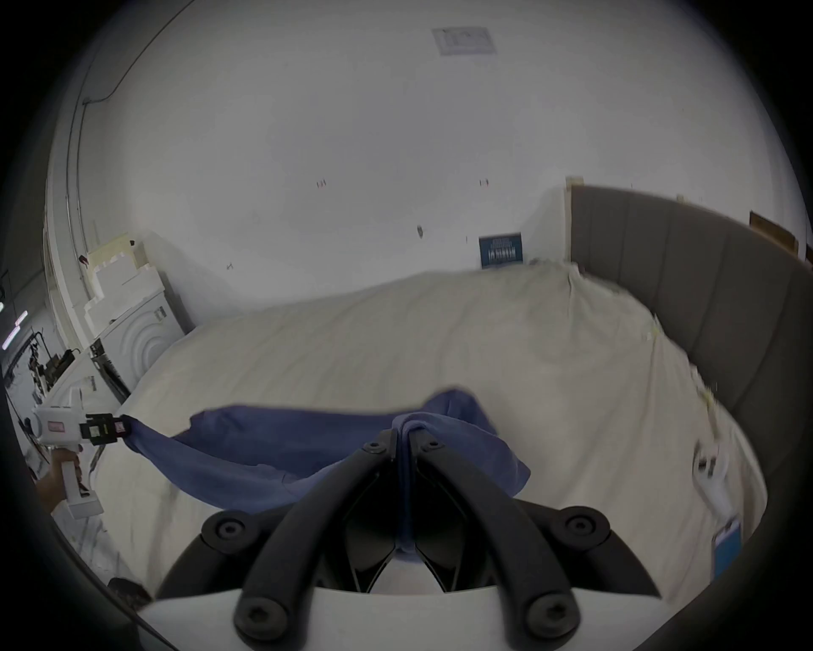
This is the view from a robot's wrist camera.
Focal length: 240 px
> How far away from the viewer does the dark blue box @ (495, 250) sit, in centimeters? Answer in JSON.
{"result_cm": 88.9}
